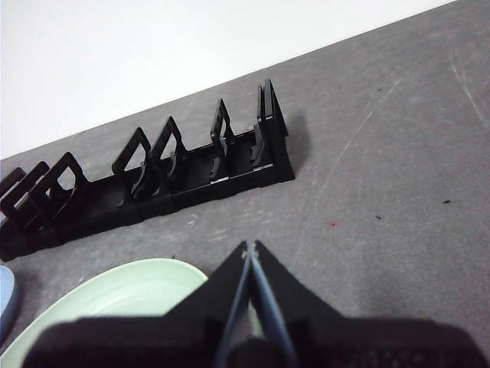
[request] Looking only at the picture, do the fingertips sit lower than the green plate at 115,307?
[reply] no
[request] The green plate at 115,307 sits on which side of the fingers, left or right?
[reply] left
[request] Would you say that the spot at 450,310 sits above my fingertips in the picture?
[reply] no
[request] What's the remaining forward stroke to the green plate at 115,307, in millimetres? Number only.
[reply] 133
